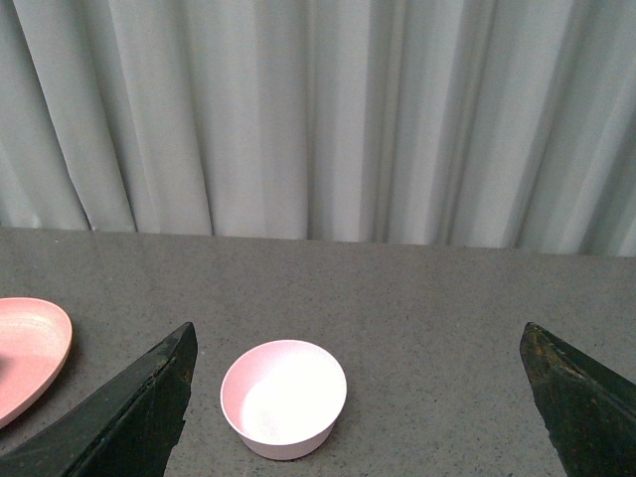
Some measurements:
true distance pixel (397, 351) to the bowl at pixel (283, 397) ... 15.2 cm
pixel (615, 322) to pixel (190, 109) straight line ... 69.0 cm
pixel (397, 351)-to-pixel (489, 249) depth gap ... 21.3 cm
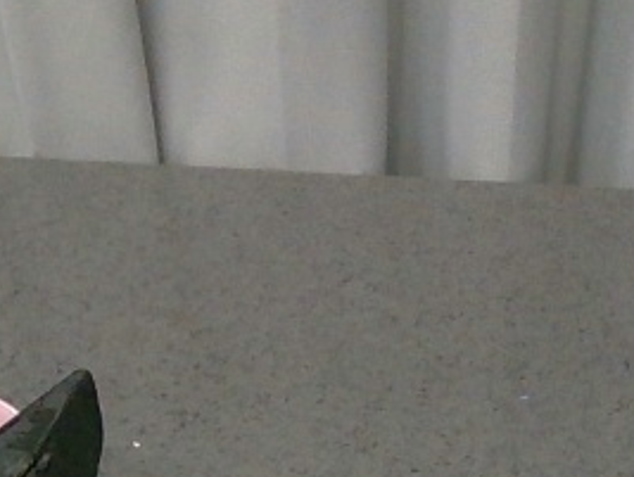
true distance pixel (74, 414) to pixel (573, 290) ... 52.6 cm
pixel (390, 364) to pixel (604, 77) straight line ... 29.8 cm
